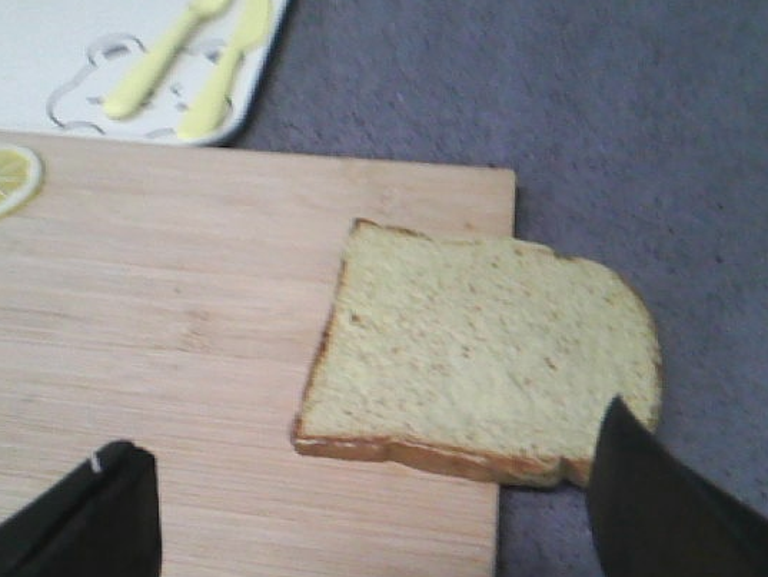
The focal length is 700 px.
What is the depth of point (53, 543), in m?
0.083
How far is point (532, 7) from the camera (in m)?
0.479
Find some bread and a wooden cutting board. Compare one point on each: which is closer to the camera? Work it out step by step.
Bread: pixel (476, 358), depth ≈ 29.6 cm
Wooden cutting board: pixel (146, 305), depth ≈ 33.7 cm
Compare the depths: 29.6 < 33.7
Answer: bread
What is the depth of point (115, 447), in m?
0.109
